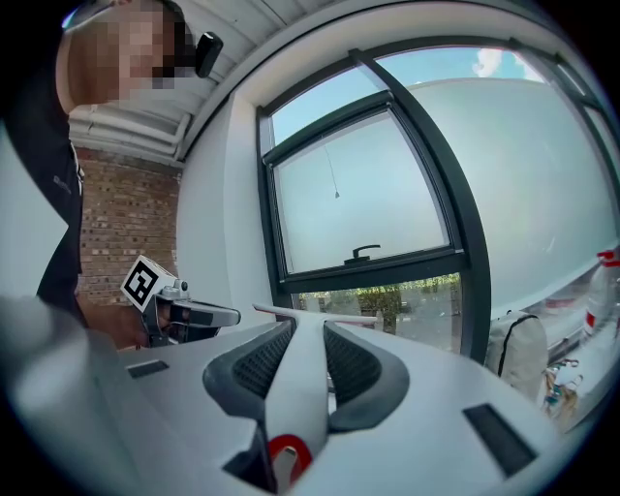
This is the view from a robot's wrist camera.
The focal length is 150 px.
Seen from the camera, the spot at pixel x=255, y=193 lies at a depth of 82.0 centimeters.
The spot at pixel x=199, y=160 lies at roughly 92.1 centimeters from the camera.
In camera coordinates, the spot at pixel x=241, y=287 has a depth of 62.6 centimeters.
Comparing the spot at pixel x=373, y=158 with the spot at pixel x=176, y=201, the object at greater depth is the spot at pixel x=176, y=201.
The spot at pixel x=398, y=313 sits 60.3 centimeters from the camera.
